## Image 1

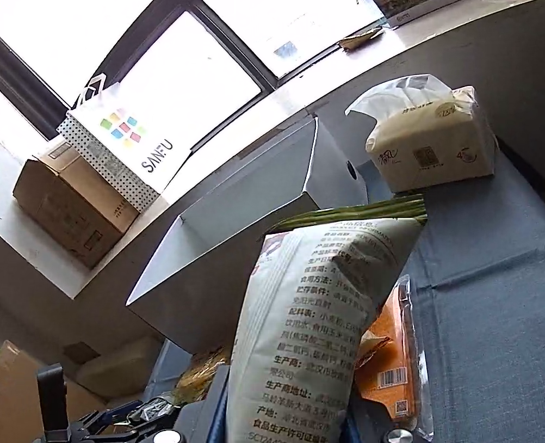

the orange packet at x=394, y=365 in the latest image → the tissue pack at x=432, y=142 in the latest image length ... 23.2 centimetres
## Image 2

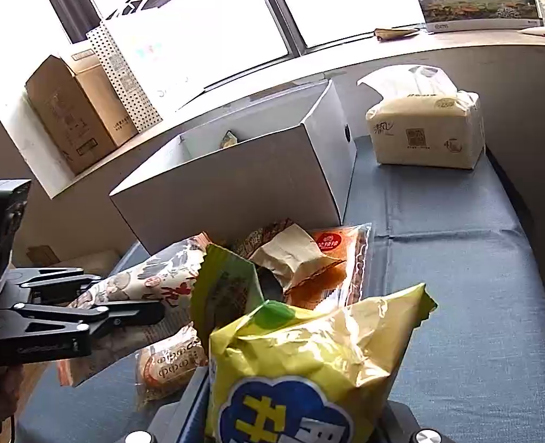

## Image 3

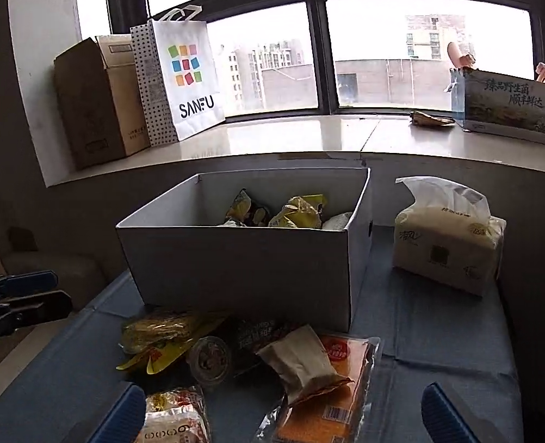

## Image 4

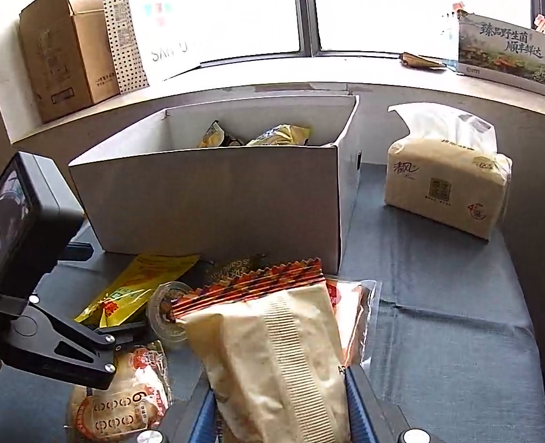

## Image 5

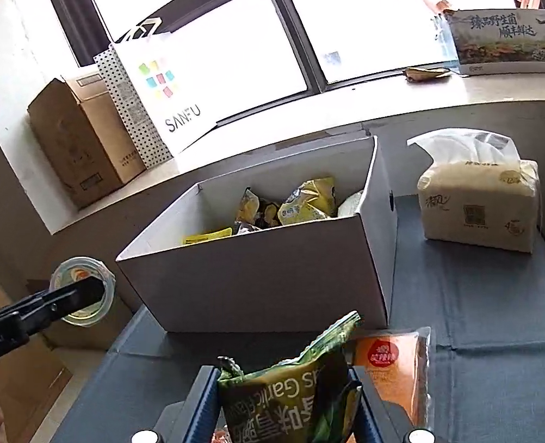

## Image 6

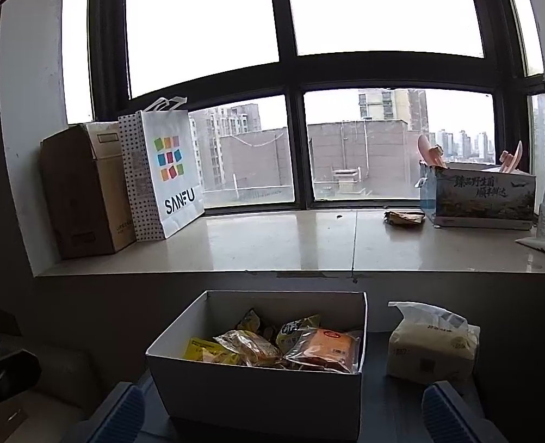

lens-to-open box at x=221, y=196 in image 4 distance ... 28.5 centimetres
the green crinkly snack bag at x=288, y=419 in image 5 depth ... 8.0 centimetres
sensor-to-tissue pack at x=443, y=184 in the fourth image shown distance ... 32.3 centimetres
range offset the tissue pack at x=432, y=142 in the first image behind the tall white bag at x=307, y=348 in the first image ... 23.5 centimetres
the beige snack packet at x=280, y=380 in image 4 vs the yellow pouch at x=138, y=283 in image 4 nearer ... the beige snack packet
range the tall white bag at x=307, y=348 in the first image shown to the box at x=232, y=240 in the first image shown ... 22.4 centimetres
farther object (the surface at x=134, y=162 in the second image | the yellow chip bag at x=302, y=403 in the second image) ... the surface at x=134, y=162 in the second image
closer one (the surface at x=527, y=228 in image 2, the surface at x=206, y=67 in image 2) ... the surface at x=527, y=228 in image 2
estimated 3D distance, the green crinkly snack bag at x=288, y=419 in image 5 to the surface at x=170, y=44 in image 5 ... 119.0 centimetres
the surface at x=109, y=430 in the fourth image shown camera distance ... 16.5 centimetres
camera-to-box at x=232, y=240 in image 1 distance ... 30.4 centimetres
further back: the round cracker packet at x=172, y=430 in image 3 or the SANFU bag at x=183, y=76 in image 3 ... the SANFU bag
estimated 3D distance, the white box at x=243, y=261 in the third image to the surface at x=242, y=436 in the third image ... 17.2 centimetres
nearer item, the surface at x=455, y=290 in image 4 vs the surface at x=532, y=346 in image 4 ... the surface at x=532, y=346 in image 4
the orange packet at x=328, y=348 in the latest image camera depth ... 39.0 centimetres
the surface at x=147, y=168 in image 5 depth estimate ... 95.3 centimetres
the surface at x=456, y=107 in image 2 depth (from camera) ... 32.4 centimetres
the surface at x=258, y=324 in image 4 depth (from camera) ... 10.5 centimetres
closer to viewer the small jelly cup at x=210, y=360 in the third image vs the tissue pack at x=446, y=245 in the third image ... the small jelly cup
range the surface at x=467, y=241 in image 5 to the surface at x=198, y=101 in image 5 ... 99.2 centimetres
